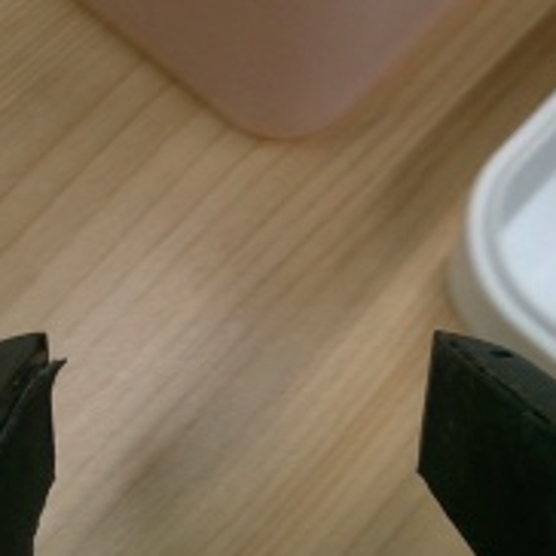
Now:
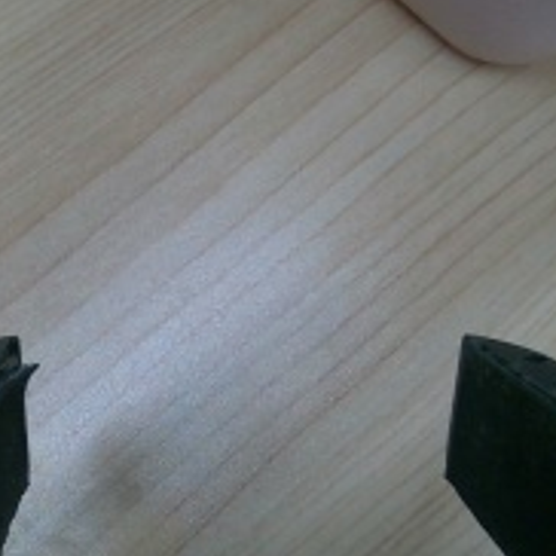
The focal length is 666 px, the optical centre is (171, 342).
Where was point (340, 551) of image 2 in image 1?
out of view
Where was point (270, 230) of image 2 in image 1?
[82, 315]
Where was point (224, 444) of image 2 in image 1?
[52, 520]
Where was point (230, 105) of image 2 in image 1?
[40, 199]
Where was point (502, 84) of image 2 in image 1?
[285, 155]
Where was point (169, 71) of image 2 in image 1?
out of view
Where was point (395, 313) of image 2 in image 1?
[199, 381]
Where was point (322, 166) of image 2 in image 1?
[126, 249]
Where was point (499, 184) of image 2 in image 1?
[287, 250]
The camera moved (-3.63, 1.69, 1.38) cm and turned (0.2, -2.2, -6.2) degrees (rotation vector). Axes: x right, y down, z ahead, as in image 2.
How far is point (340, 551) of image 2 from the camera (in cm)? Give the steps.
In image 1: out of view, so can't triangulate
Depth ≈ 13.1 cm
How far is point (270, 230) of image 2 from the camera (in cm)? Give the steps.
In image 1: (82, 315)
Lens distortion: small
With the camera's turn undone = (82, 315) rotated by (-0.2, 2.2, 6.2) degrees = (111, 309)
Parallax in x = 111 - 270 = -159 px
Pixels from centre = 111 - 171 = -60 px
Depth = (focal length × move right - pixels from centre × move ahead) / parallax = (666 × (-3.63) - (-60) × 1.38) / (-159) = (-2417.58 - (-82.8)) / (-159) = -2334.78 / (-159) = 14.7 cm
